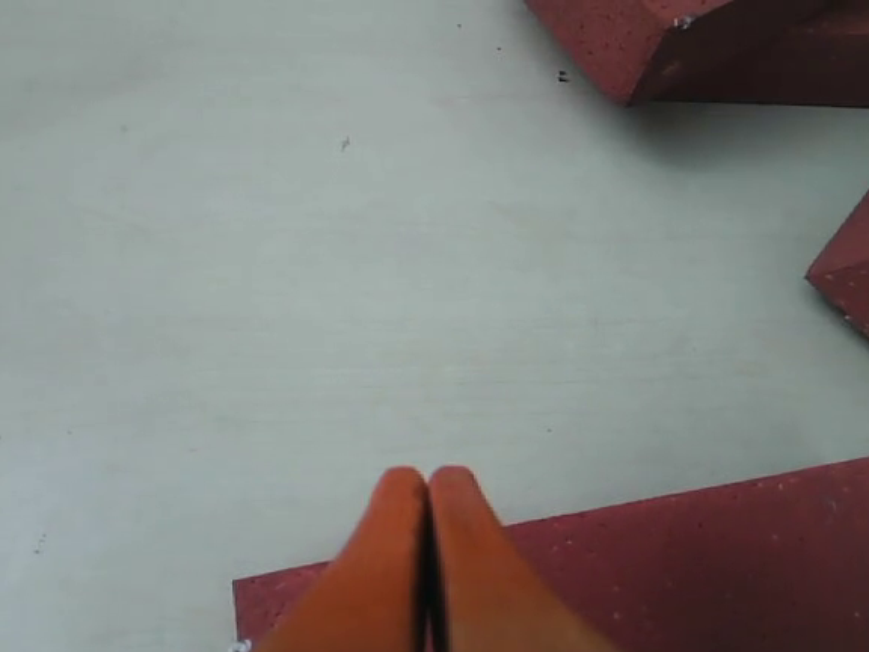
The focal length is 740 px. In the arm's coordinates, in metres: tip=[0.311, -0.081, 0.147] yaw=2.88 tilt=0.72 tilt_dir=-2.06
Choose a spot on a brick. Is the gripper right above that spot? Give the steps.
Brick: pixel (859, 272)
Spot straight below the gripper: (334, 562)
Error right in the picture ≈ 0.203 m
Error up in the picture ≈ 0.113 m
Picture right, in the arm's axes = (cos(yaw), sin(yaw)) = (cos(2.88), sin(2.88)) = (-0.966, 0.259)
Picture up, in the arm's axes = (-sin(yaw), cos(yaw)) = (-0.259, -0.966)
Move = error right · picture right + error up · picture up = 0.203 · (-0.966, 0.259) + 0.113 · (-0.259, -0.966) = (-0.225, -0.057) m
New position = tip + move = (0.311, -0.081) + (-0.225, -0.057) = (0.086, -0.138) m
Length of the move = √((-0.225)² + (-0.057)²) = 0.232 m
Lined up (within 0.02 m)? 0.232 ≥ 0.02, so no
